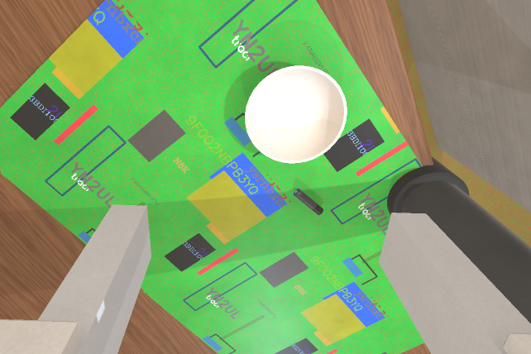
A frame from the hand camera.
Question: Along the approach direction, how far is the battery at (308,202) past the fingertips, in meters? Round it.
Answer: 0.26 meters

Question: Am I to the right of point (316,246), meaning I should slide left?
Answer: no

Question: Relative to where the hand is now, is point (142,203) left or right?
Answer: left

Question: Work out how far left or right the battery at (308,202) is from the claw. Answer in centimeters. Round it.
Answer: right 8 centimeters

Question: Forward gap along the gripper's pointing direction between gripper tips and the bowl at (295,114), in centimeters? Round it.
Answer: 27 centimeters

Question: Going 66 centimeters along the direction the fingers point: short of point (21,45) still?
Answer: no

